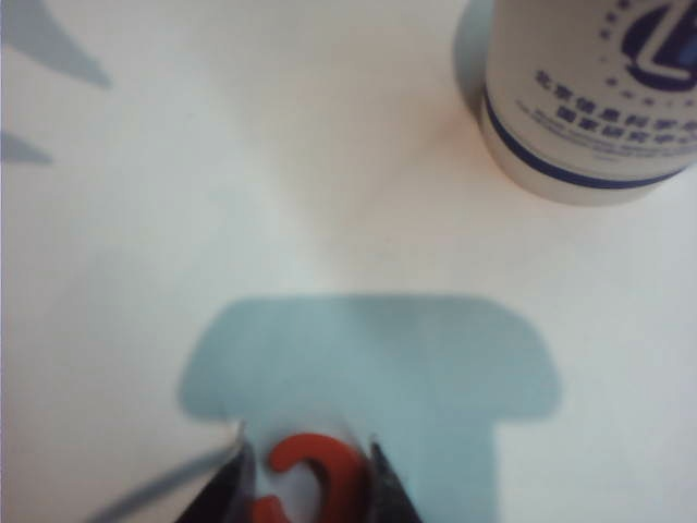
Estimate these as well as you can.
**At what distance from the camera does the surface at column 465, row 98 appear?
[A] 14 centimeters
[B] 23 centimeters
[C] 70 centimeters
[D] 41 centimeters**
[A]

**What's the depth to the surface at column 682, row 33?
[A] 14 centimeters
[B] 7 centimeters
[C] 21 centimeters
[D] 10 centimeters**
[B]

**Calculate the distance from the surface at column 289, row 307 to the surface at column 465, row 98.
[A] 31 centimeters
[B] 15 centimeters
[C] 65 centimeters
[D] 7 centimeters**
[D]

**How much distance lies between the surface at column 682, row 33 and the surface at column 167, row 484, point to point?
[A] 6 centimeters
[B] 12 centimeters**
[B]

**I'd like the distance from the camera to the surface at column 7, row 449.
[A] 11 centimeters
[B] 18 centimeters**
[A]

